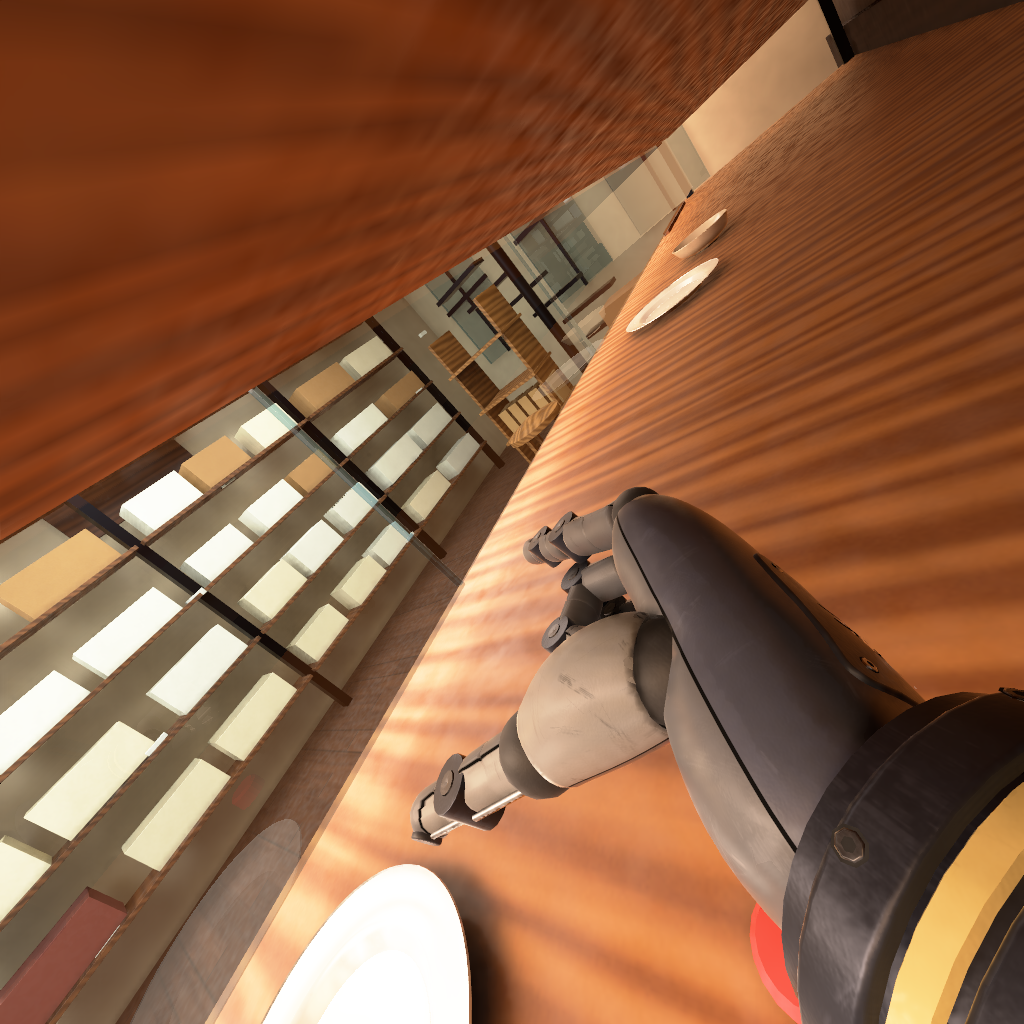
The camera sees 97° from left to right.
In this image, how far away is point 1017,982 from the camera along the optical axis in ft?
0.123

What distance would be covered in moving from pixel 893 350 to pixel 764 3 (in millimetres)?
1347

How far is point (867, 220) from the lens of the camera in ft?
2.253

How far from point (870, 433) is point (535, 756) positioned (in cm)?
40.2

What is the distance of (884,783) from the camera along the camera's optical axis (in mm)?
52

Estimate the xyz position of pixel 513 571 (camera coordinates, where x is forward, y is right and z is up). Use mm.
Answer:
(636, 2, -84)

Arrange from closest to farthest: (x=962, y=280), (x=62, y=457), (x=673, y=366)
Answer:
(x=62, y=457)
(x=962, y=280)
(x=673, y=366)

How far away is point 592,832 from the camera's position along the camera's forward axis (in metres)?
0.279

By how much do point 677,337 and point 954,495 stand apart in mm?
730

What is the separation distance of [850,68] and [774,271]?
8.423 feet

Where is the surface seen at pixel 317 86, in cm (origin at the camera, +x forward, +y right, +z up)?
(19.5, -8.4, 18.5)

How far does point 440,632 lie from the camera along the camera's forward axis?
655mm

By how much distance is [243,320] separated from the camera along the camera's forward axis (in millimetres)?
327

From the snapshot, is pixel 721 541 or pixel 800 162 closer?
pixel 721 541

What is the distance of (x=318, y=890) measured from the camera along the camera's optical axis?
419mm

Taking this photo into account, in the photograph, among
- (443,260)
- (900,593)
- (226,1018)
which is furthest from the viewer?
(443,260)

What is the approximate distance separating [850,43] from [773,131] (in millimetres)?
624

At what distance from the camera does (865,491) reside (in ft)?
1.069

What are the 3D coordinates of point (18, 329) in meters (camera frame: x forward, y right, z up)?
(0.178, -0.196, 0.072)

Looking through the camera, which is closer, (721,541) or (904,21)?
(721,541)

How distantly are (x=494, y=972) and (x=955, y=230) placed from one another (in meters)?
0.801

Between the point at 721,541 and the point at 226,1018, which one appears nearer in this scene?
the point at 721,541

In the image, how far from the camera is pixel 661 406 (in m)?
0.707
